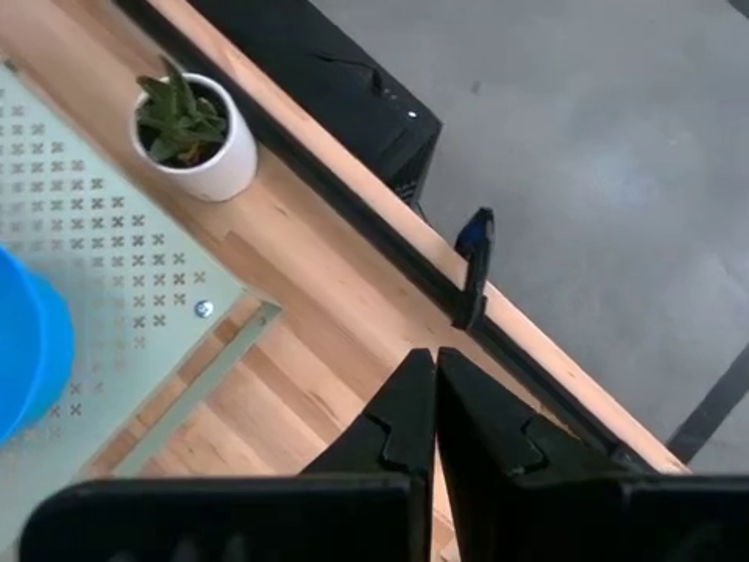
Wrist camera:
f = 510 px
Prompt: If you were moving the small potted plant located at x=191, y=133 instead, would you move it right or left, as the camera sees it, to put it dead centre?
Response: right

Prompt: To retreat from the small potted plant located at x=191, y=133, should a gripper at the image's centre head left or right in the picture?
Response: right

